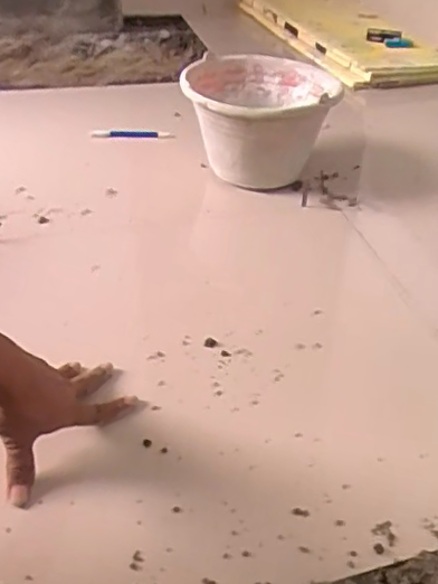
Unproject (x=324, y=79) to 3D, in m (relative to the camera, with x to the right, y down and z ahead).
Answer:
(0.174, -0.345, 1.034)

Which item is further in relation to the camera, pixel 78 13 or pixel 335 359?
pixel 78 13

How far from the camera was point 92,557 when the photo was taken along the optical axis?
0.539 meters

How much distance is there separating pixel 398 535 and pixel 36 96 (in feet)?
3.544

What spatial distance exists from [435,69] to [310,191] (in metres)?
0.698

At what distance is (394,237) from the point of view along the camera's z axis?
102.6 centimetres

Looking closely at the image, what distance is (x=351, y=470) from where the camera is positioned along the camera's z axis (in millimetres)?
606

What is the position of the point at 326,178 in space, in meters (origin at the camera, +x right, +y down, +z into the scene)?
(0.184, -0.191, 1.069)

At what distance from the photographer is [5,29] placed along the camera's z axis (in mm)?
1590

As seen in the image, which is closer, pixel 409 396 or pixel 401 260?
pixel 409 396

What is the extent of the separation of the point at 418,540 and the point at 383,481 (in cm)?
6.8

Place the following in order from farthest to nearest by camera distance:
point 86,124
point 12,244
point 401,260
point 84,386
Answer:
point 86,124 → point 401,260 → point 12,244 → point 84,386

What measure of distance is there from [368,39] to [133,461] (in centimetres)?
131.5

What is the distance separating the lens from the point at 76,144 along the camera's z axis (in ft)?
3.924

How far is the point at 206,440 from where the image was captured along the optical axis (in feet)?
2.093

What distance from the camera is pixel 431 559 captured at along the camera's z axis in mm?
527

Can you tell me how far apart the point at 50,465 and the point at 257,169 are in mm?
554

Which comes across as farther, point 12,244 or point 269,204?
point 269,204

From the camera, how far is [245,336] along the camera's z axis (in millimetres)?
752

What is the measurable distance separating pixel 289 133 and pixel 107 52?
840mm

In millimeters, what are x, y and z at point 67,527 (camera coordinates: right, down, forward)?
(-129, 203, 562)

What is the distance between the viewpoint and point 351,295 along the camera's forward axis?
0.838 meters

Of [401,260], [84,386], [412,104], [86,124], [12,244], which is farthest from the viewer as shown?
[412,104]
